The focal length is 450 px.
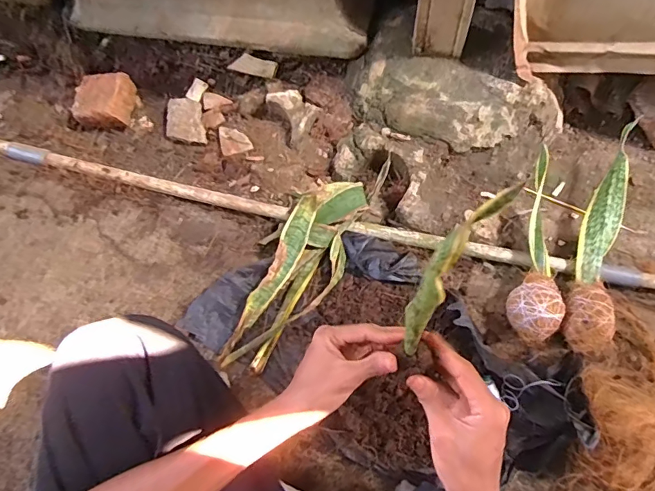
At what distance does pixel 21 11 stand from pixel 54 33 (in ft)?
0.215

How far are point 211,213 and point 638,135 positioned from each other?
0.771 metres

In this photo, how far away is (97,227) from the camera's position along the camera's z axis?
797mm

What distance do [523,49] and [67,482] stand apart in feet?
2.515

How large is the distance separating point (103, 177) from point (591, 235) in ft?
2.644

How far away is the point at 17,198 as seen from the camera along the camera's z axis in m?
0.831

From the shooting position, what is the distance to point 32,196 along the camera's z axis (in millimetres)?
830

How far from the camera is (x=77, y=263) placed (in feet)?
2.545

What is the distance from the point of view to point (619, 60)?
643 mm

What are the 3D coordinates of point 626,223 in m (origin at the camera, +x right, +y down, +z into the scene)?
(0.504, -0.037, 0.713)

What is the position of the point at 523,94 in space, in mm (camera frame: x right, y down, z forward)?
(310, -238, 684)

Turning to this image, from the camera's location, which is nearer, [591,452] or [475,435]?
[475,435]

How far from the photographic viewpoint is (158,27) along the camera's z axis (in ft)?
2.767

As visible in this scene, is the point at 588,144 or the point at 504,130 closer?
the point at 504,130

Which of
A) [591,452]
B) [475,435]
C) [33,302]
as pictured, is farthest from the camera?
[33,302]

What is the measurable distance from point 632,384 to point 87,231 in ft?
2.837

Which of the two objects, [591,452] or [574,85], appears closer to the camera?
[591,452]

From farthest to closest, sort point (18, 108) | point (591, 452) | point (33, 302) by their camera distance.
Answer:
point (18, 108), point (33, 302), point (591, 452)

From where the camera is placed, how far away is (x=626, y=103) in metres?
0.770

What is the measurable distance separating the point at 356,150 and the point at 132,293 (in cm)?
42.2

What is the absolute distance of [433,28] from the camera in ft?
2.121

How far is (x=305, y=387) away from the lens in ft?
1.347

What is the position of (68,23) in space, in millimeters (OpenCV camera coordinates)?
(-479, -414, 886)
